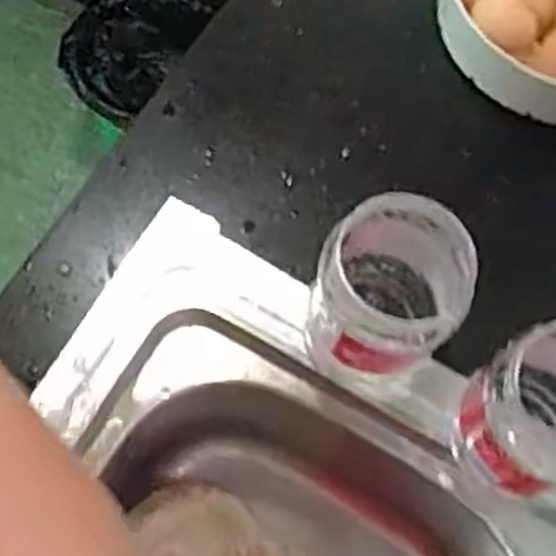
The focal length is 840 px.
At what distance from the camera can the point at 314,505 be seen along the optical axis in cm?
74.2

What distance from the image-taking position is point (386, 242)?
58.2 centimetres

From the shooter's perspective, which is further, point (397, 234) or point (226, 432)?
point (226, 432)

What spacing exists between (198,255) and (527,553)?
306 millimetres

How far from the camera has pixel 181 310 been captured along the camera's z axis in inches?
24.18

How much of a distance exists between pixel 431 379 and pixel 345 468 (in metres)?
0.131

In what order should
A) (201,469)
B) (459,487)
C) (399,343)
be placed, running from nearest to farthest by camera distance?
(399,343) → (459,487) → (201,469)

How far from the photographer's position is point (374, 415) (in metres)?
0.600

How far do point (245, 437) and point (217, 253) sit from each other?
0.174 m

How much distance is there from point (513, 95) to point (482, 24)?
61 millimetres

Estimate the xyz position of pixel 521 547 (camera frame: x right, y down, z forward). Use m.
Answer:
(0.165, 0.182, 0.589)

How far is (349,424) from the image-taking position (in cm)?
60.6

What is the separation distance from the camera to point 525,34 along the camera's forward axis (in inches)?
24.83

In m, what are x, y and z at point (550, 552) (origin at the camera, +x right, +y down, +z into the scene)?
(0.182, 0.183, 0.585)

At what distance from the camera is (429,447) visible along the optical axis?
594mm

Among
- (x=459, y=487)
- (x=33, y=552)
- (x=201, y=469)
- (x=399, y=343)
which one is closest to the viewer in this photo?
(x=33, y=552)

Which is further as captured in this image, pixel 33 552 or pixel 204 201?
pixel 204 201

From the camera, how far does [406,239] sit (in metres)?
0.566

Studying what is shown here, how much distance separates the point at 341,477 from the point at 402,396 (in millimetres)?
130

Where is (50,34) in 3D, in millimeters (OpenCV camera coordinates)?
(-405, -434, 1463)

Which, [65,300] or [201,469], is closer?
[65,300]

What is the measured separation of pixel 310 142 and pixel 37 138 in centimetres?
95.8

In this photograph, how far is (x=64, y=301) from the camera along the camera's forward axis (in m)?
0.614
